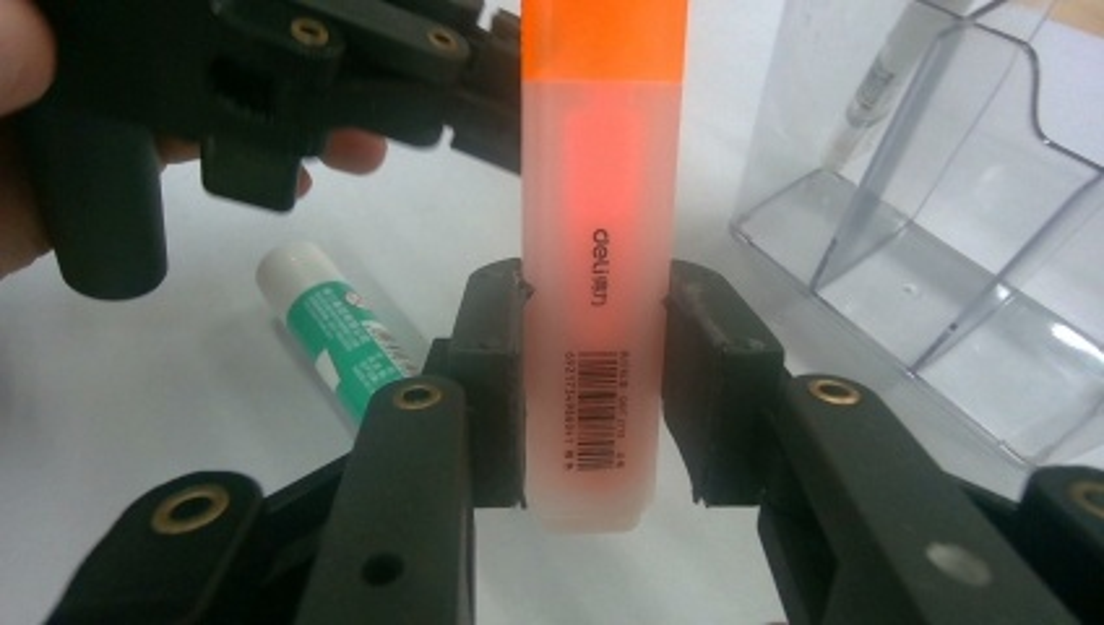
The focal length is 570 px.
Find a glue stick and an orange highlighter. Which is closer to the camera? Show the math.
Glue stick: pixel (358, 358), depth ≈ 16.7 cm
Orange highlighter: pixel (602, 45), depth ≈ 7.7 cm
Depths: 7.7 < 16.7
Answer: orange highlighter
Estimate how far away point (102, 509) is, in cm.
17.0
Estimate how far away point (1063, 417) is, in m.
0.170
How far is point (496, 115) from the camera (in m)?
0.110
